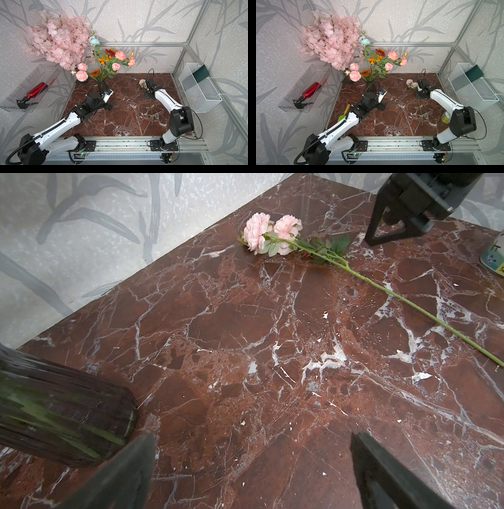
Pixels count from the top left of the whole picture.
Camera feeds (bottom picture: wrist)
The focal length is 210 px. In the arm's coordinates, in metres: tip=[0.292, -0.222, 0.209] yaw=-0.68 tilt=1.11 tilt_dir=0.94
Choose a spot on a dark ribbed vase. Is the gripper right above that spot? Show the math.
Dark ribbed vase: at (38, 414)
Going straight down, the gripper lands at: (271, 473)
Offset right in the image ≈ -0.220 m
Offset up in the image ≈ 0.041 m
Image right, in the arm's axes = (cos(yaw), sin(yaw)) = (cos(-0.68), sin(-0.68)) = (0.778, -0.629)
Image up, in the arm's axes = (-sin(yaw), cos(yaw)) = (0.629, 0.778)
Move = offset right × image right + offset up × image up = -0.220 × (0.778, -0.629) + 0.041 × (0.629, 0.778) = (-0.145, 0.170) m
Target = tip + move = (0.292, -0.222) + (-0.145, 0.170) = (0.147, -0.052) m
Length of the move = √((-0.145)² + 0.170²) = 0.223 m
Lined up (within 0.02 m)? 0.223 ≥ 0.02, so no
